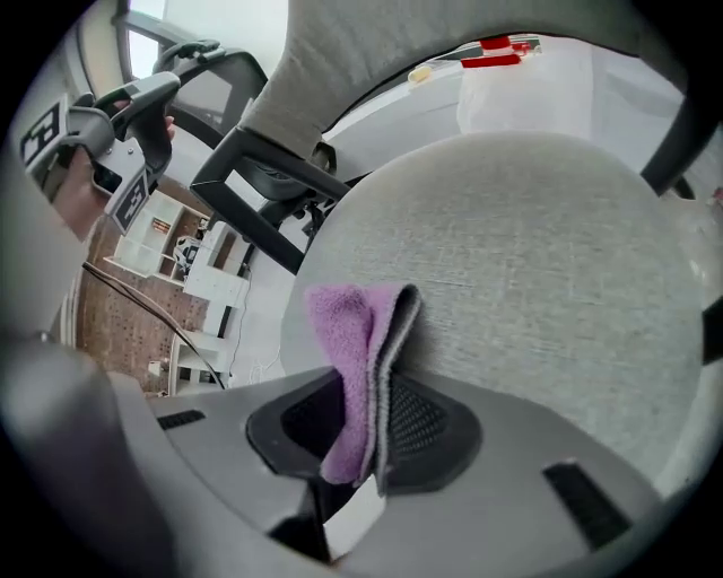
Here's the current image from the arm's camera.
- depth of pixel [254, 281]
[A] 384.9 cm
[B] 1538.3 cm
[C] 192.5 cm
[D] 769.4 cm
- C
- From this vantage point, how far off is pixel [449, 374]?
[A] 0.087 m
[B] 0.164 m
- A
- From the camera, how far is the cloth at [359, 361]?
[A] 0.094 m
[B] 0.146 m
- A
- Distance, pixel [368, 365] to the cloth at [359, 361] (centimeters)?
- 0.6 cm
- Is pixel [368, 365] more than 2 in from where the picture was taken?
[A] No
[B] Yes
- B
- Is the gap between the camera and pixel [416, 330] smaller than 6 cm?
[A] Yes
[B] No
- B
